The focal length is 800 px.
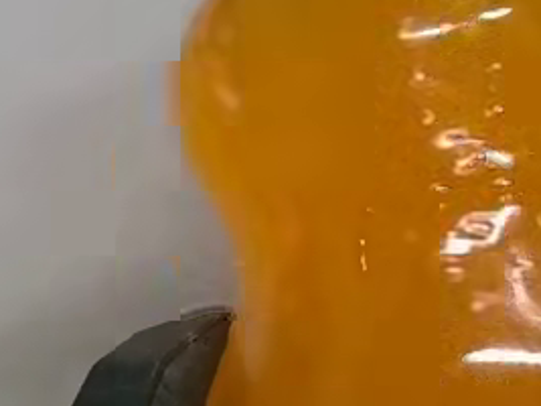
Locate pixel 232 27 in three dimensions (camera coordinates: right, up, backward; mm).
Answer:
(-4, 18, -86)

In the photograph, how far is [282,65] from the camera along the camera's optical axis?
0.082 metres

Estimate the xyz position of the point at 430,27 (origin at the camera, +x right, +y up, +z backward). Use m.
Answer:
(0.015, 0.017, -0.078)

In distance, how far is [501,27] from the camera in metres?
0.079

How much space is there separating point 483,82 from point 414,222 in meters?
0.016

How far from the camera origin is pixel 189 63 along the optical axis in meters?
0.091

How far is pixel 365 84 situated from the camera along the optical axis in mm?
78

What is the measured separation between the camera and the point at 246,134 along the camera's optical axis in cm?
8.4

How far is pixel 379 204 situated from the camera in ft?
0.247

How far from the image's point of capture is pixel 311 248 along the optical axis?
0.077m

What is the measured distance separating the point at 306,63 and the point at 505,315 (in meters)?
0.031

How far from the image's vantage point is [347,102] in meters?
0.078

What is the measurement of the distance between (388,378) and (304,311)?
0.011 m

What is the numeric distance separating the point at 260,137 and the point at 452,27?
22 millimetres

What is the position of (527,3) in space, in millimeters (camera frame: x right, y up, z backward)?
(26, 20, -80)

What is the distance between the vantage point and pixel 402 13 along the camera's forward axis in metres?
0.078
